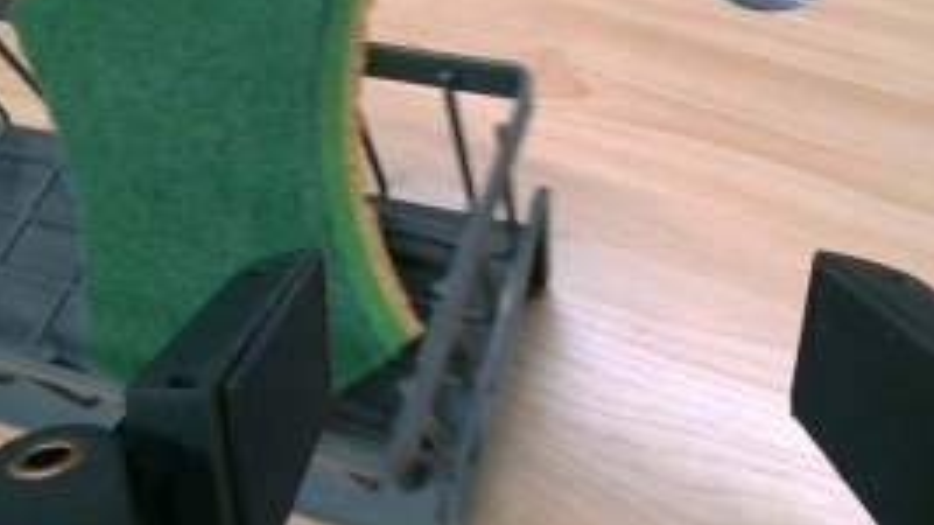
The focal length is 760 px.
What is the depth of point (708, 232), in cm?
26.0
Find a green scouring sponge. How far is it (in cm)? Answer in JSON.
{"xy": [190, 33], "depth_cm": 15.3}
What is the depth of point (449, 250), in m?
0.222
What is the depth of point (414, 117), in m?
0.296
